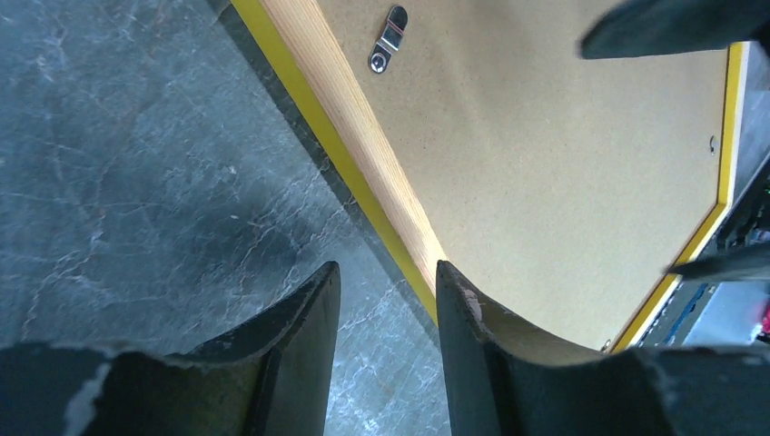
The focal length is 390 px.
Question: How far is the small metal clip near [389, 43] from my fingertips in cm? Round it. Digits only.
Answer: 8

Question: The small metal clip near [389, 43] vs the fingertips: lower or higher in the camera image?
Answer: higher

